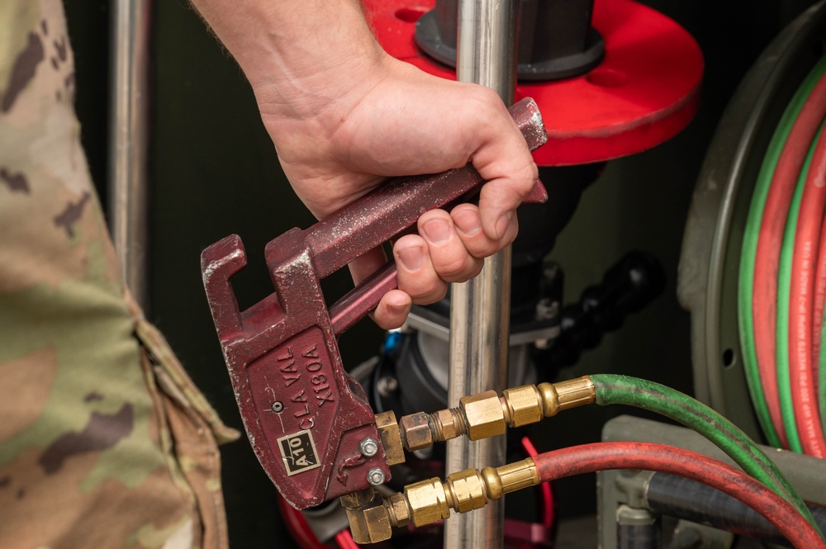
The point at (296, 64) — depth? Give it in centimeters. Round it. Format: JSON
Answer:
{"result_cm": 85}
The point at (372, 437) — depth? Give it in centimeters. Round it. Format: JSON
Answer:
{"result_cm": 82}
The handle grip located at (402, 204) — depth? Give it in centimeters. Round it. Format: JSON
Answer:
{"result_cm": 83}
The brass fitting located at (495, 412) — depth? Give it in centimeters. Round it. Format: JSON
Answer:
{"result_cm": 84}
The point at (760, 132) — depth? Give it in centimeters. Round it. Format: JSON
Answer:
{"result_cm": 115}
